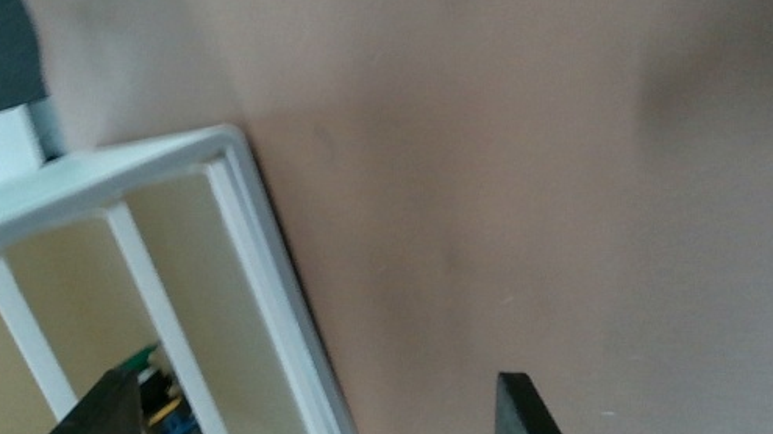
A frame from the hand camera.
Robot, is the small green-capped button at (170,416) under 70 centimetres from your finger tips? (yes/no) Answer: Yes
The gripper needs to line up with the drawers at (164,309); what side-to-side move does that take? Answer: Left 10.2 centimetres
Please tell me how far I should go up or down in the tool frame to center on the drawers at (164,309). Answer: Down 3.2 centimetres
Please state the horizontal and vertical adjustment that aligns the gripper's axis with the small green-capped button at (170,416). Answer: Left 11.2 centimetres and down 11.5 centimetres
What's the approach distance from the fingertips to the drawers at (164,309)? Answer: 18.7 centimetres
